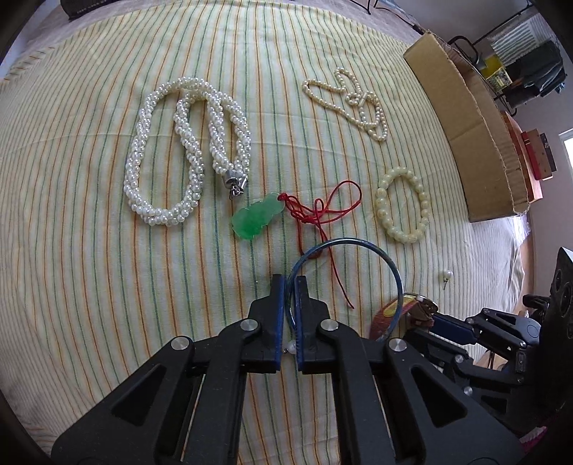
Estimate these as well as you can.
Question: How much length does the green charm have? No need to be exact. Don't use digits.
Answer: One inch

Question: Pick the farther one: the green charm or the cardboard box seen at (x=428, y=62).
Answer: The cardboard box

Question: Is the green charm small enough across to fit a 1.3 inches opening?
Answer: Yes

